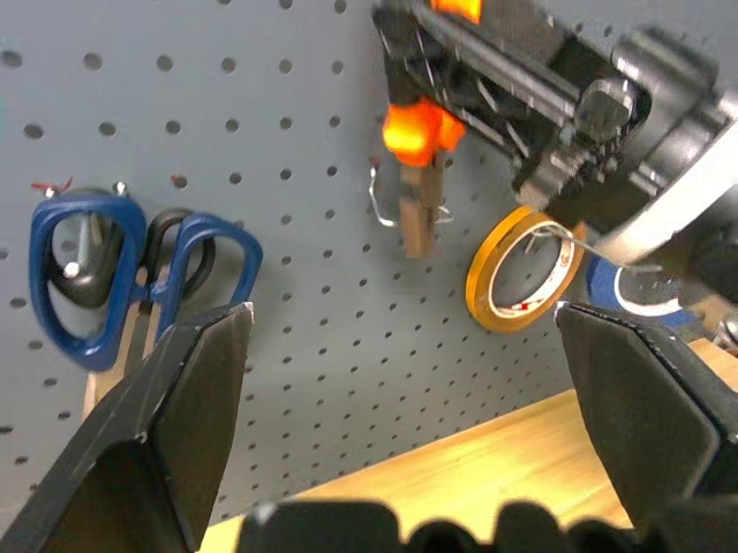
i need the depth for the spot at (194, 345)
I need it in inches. Roughly 3.0 inches
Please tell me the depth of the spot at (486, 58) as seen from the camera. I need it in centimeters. Roughly 12.2 centimeters
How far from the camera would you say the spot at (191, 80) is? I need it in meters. Roughly 0.185 meters
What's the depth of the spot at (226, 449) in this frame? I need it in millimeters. Roughly 88 millimeters
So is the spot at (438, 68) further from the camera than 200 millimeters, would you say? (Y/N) N
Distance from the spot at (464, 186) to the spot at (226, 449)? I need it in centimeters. Roughly 22.3 centimeters
